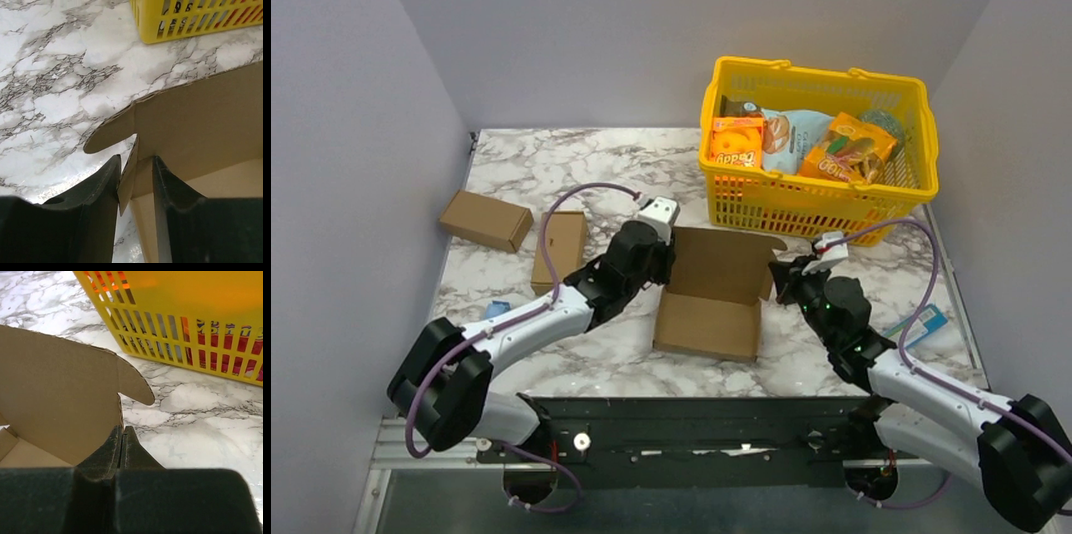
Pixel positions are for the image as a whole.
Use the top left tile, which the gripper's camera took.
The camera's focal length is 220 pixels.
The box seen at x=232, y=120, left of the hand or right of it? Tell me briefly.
The box seen at x=232, y=120? right.
